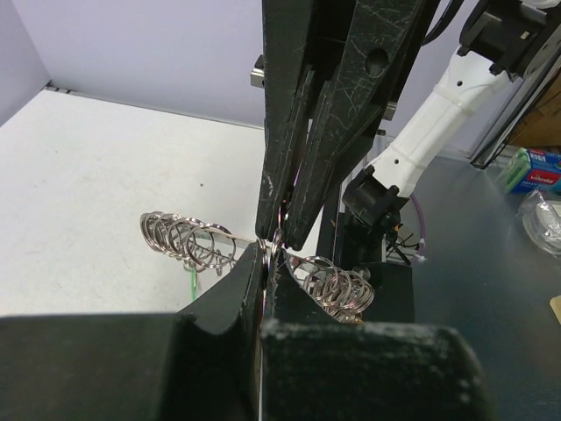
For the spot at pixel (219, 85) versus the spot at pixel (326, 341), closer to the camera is the spot at pixel (326, 341).
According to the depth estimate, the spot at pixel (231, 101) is 80.0 cm from the camera.
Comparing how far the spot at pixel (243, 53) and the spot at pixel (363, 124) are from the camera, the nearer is the spot at pixel (363, 124).
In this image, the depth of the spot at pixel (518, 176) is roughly 68.6 cm.
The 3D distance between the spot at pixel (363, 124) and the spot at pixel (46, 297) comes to 55.6 cm.
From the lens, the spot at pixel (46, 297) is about 50.9 cm away.
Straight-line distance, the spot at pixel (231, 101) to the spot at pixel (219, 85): 4.5 cm.
